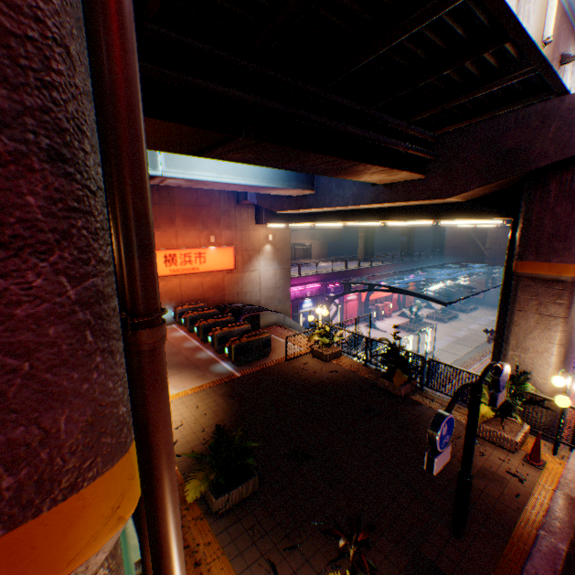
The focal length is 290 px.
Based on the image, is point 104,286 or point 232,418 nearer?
point 104,286

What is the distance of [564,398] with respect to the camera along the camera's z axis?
7164 mm

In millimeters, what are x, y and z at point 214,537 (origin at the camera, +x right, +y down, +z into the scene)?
(-1428, 4864, 5697)

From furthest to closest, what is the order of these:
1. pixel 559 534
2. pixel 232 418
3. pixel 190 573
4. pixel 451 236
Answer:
pixel 451 236 > pixel 232 418 > pixel 559 534 > pixel 190 573

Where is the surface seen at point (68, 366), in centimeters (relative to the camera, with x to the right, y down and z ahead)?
(-79, 28, 105)

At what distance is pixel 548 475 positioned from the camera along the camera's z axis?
7114mm

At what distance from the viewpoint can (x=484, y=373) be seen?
17.2ft

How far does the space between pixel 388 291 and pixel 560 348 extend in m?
17.2

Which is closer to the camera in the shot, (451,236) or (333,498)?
(333,498)

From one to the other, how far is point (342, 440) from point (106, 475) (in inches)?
326

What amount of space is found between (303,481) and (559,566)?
4.77 metres

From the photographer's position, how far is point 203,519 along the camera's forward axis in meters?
6.05

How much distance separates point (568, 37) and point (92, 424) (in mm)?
10659

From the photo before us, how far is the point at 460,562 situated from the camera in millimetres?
5277

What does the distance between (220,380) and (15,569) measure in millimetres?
11038

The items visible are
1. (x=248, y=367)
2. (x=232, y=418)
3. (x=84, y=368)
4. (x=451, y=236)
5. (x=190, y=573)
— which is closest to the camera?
(x=84, y=368)

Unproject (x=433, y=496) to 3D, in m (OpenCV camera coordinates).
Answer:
(3.28, 4.69, 6.57)

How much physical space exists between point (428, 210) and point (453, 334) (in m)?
27.7

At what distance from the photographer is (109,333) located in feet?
3.92

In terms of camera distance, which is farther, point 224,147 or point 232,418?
point 232,418

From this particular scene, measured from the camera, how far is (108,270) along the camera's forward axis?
3.90ft

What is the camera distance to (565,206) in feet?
25.8

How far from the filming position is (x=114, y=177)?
144 cm
